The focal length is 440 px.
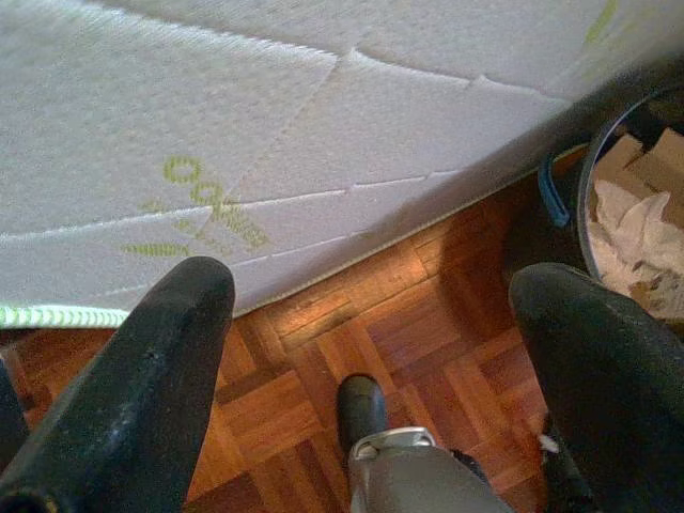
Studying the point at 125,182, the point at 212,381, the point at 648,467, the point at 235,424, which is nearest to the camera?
the point at 648,467

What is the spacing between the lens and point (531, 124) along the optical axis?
38.7 cm

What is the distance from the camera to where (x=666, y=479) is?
5.8 centimetres

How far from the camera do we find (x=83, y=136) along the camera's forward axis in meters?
0.13

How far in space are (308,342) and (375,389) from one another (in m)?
0.12

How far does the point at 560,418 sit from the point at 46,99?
14.1cm

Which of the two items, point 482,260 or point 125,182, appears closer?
point 125,182

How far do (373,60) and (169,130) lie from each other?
3.08 inches

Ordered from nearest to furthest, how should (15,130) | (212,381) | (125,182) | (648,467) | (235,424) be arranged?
(648,467) < (212,381) < (15,130) < (125,182) < (235,424)

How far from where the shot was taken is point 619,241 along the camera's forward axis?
504mm

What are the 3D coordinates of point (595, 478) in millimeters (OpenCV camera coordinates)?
(42, 38, 73)

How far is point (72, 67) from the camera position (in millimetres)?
106

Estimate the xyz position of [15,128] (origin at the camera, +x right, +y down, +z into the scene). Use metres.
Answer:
(-0.088, -0.034, 0.116)

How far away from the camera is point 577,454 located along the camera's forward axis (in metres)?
0.08

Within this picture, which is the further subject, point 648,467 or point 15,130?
point 15,130

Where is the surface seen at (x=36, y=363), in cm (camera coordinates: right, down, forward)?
(-44.9, 15.9, 62.7)

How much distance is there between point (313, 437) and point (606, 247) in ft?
1.52

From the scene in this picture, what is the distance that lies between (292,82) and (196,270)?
0.292 ft

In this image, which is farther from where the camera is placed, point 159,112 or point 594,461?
point 159,112

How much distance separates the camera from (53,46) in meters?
0.10

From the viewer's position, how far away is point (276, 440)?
2.062 ft

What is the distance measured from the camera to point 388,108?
204 millimetres

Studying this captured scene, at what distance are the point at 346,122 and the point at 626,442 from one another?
6.46 inches
